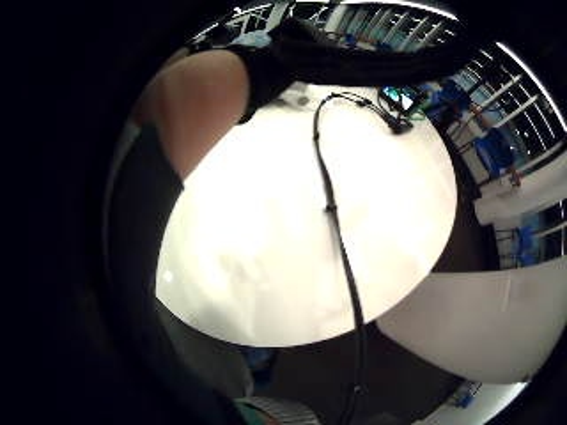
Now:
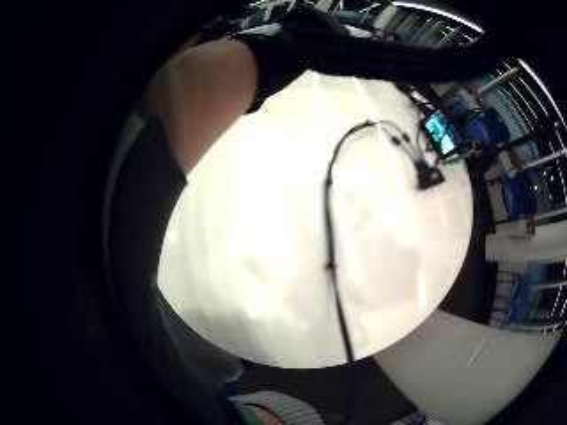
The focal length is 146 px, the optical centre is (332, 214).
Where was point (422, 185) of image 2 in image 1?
[394, 131]
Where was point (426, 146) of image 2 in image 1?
[388, 106]
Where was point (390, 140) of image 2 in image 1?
[356, 104]
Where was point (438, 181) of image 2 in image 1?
[408, 127]
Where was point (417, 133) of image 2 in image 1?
[377, 97]
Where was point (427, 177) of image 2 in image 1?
[397, 125]
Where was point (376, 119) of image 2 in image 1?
[339, 91]
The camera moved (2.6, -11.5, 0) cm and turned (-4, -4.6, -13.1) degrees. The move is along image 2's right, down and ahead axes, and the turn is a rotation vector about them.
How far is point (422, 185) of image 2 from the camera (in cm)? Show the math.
Match in image 1: (394, 131)
Lens distortion: too large to triangulate
Depth by eye ≈ 26.1 cm
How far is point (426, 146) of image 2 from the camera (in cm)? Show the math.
Match in image 1: (388, 106)
Lens distortion: too large to triangulate
Depth by eye ≈ 30.3 cm
